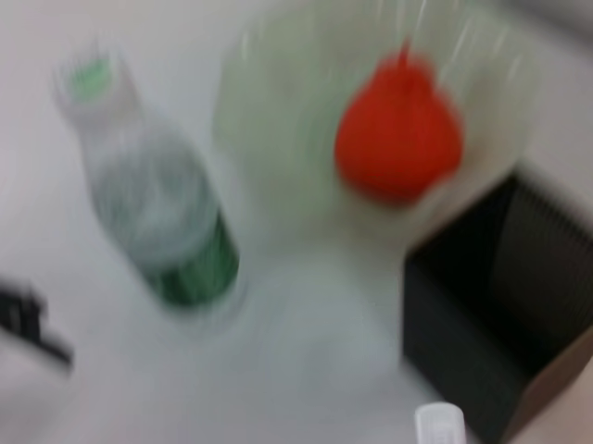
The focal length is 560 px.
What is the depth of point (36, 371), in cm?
37.0
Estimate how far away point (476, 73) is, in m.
0.414
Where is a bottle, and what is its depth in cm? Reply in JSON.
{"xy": [155, 203], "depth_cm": 28.0}
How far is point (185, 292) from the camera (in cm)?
32.4
